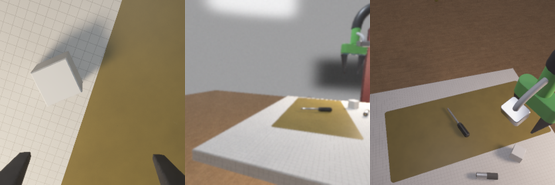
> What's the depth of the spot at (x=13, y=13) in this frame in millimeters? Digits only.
293
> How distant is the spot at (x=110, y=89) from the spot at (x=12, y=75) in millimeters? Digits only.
118
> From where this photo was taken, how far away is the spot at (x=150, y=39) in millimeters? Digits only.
307
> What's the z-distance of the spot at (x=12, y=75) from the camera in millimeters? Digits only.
317
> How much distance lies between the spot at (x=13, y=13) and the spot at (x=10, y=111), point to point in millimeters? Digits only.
118
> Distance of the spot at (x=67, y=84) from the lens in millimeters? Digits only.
280
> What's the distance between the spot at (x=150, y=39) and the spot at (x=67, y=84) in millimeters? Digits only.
108
